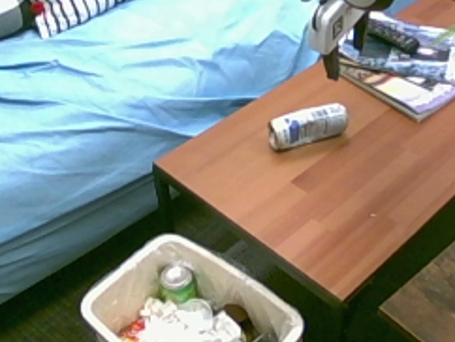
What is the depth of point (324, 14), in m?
1.12
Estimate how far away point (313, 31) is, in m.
1.13
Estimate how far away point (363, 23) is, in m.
1.27
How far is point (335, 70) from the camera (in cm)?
123.4
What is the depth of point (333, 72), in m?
1.24
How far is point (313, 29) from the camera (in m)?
1.13
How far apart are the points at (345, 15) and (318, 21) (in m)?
0.06
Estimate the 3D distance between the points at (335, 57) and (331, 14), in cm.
11.1
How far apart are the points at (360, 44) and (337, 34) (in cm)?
14.6
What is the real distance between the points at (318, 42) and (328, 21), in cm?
4.0
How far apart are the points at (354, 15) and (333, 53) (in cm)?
6.9
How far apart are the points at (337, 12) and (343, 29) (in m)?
0.05
